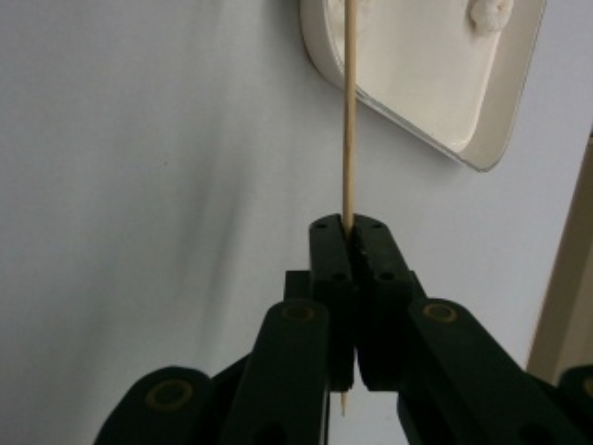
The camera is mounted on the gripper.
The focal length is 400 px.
### The spot at pixel (252, 206) vs the spot at pixel (13, 158): how much deeper into the scene is the first? (in meters)
Approximately 0.045 m.

### For this image, determine the depth of the spot at pixel (562, 317). (in meters)
Approximately 1.032 m.

### the spot at pixel (282, 306) or the spot at pixel (30, 214) nearer to camera
The spot at pixel (282, 306).

### Please tell me the depth of the spot at pixel (267, 347) as seen from the camera. (in meters)
Approximately 0.061 m.

